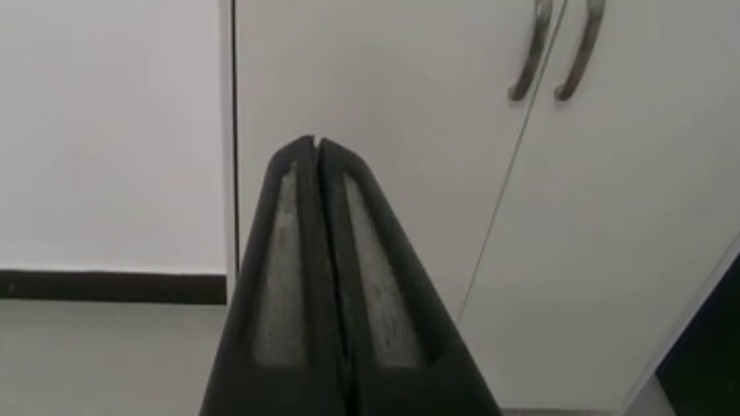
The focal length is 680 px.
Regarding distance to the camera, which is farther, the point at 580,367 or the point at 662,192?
the point at 580,367

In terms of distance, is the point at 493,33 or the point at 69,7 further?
the point at 69,7

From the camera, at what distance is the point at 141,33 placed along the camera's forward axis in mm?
849

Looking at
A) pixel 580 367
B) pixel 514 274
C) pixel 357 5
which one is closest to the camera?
pixel 357 5

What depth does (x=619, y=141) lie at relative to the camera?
67.9 centimetres

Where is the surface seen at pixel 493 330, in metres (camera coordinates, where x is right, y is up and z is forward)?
(0.149, -0.153, 0.880)

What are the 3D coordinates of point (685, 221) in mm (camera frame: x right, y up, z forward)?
(324, -13, 763)

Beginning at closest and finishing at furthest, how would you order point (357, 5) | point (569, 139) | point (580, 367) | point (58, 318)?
point (357, 5) → point (569, 139) → point (580, 367) → point (58, 318)

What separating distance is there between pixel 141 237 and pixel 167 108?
0.915ft

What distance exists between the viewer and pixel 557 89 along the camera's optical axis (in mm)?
628

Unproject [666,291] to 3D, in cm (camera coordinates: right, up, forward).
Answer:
(33.7, -9.6, 84.3)

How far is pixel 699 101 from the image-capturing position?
2.151 feet

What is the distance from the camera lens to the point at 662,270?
0.819 meters

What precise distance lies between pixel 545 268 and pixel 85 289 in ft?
2.636

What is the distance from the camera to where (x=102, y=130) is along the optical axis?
3.104 feet

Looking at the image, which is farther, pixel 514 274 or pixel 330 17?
pixel 514 274

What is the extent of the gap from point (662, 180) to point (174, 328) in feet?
2.707

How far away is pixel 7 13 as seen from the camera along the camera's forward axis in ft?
2.636

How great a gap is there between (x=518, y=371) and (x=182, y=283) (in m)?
0.587

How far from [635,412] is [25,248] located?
107.7 cm

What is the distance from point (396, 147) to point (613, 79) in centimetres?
19.7

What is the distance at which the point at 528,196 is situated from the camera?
0.719 meters

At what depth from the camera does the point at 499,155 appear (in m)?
0.676
